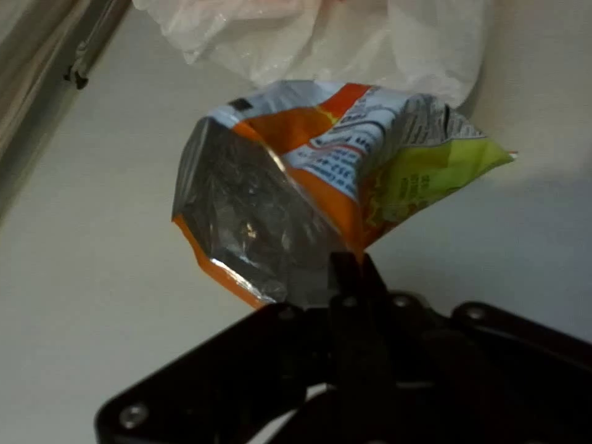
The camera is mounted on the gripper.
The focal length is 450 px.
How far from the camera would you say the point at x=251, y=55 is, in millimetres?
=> 380 millimetres
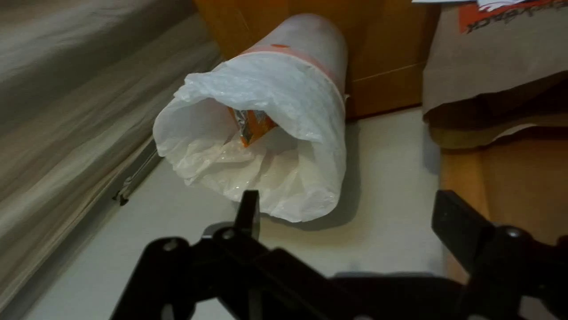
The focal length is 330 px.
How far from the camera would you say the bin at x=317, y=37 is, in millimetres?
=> 513 millimetres
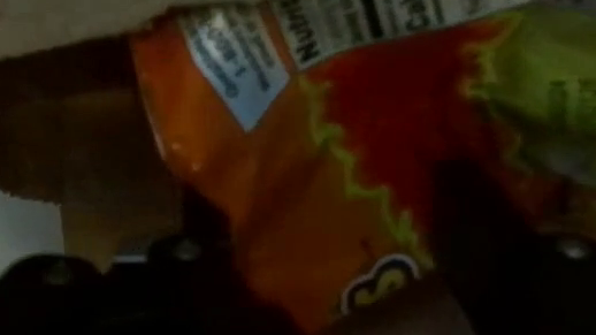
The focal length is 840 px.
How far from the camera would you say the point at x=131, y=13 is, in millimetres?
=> 140 millimetres
